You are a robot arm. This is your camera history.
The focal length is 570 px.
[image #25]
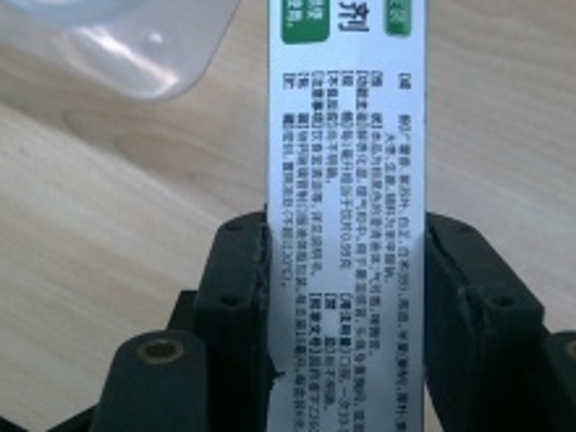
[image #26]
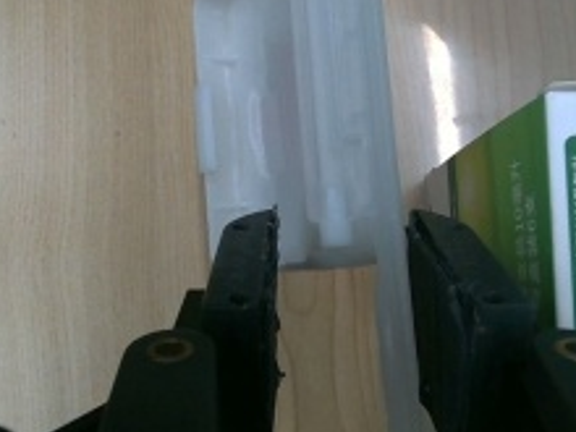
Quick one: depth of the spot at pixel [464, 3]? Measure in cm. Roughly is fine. 18
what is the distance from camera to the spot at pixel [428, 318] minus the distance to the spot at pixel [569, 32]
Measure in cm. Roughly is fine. -9
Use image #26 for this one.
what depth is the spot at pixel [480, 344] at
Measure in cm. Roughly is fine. 7
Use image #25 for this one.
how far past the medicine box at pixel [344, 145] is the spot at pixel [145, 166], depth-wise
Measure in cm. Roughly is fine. 17
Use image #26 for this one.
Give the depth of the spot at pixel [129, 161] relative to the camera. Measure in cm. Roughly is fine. 18
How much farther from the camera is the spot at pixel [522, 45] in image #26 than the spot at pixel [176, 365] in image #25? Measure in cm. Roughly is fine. 11
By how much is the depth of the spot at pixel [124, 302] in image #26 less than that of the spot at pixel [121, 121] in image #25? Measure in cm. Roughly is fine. 9
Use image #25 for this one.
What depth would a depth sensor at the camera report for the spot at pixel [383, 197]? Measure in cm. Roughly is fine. 10
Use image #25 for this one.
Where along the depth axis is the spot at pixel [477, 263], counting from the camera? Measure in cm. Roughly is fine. 9
